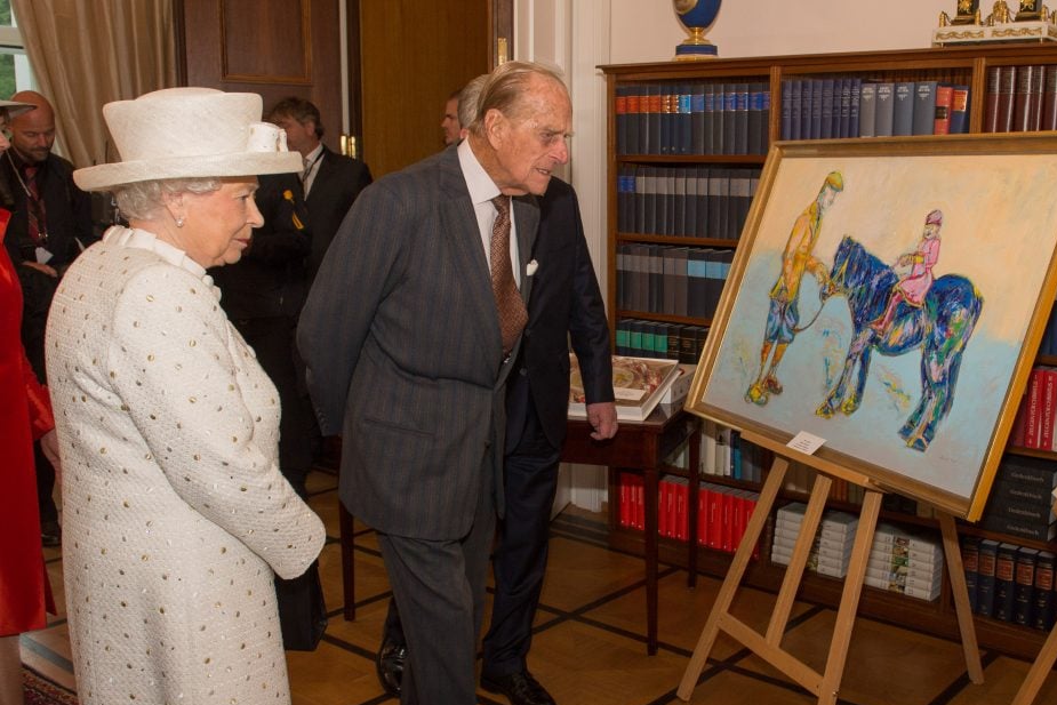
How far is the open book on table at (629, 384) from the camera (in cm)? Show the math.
Edges: (571, 367), (680, 372)
Real span ≈ 34.3 cm
Span in pixels = √((680 − 571)² + (372 − 367)²) = 109 px
Focal length ≈ 1170 px
Distance = focal length × real span / span in pixels = 1170 × 34.3 / 109 = 368.2 cm
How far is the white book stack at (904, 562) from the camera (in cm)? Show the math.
Edges: (869, 554), (943, 574)
Real span ≈ 25.5 cm
Span in pixels = √((943 − 869)² + (574 − 554)²) = 77 px
Distance = focal length × real span / span in pixels = 1170 × 25.5 / 77 = 387.5 cm
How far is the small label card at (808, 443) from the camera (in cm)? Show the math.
Edges: (787, 446), (825, 440)
Real span ≈ 9.7 cm
Span in pixels = √((825 − 787)² + (446 − 440)²) = 38 px
Distance = focal length × real span / span in pixels = 1170 × 9.7 / 38 = 298.7 cm
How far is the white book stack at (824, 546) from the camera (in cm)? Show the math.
Edges: (773, 531), (852, 548)
Real span ≈ 28.4 cm
Span in pixels = √((852 − 773)² + (548 − 531)²) = 81 px
Distance = focal length × real span / span in pixels = 1170 × 28.4 / 81 = 410.2 cm
